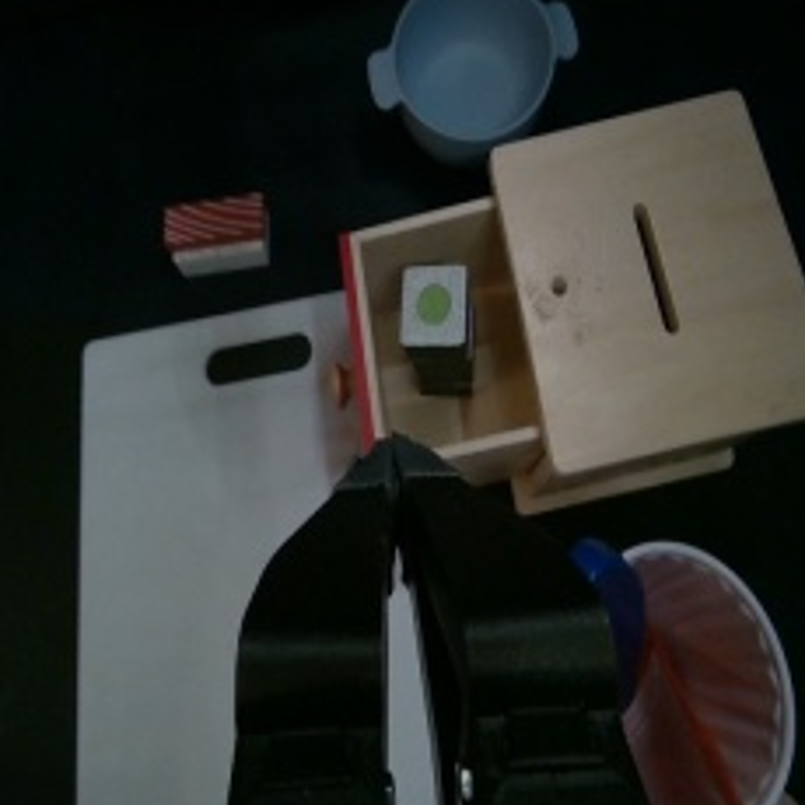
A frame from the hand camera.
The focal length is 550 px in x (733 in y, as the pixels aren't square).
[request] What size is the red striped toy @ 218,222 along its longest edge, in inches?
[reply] about 3.2 in
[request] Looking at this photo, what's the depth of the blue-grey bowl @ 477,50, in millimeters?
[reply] about 482 mm
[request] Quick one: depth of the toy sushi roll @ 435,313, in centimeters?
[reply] about 32.8 cm
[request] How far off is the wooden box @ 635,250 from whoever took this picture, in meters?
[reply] about 0.316 m
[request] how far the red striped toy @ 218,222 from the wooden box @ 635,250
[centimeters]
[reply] about 30.2 cm
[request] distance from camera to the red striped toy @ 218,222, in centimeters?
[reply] about 43.6 cm
